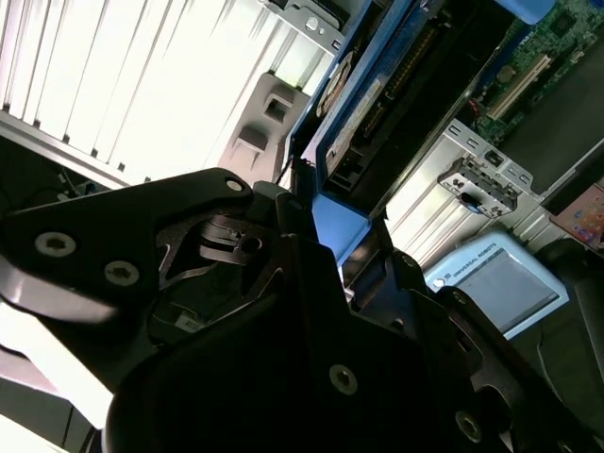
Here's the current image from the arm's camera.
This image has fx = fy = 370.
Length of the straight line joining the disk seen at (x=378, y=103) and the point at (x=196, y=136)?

423 millimeters

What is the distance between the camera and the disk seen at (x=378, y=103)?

128 millimeters

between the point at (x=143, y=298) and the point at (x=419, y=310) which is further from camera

the point at (x=419, y=310)

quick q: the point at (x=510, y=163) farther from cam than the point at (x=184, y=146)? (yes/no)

no

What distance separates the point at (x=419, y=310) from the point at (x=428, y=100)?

70 millimeters

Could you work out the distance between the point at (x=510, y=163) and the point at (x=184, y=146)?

398 millimeters

